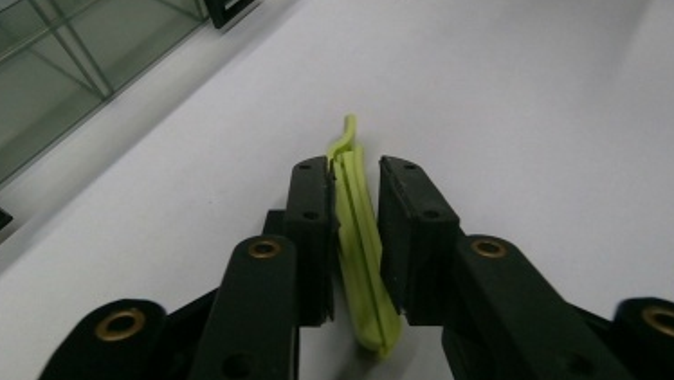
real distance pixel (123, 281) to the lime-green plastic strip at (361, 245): 7 cm
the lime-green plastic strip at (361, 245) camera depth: 10 cm
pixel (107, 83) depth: 13 cm
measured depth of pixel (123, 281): 10 cm
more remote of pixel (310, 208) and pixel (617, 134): pixel (617, 134)
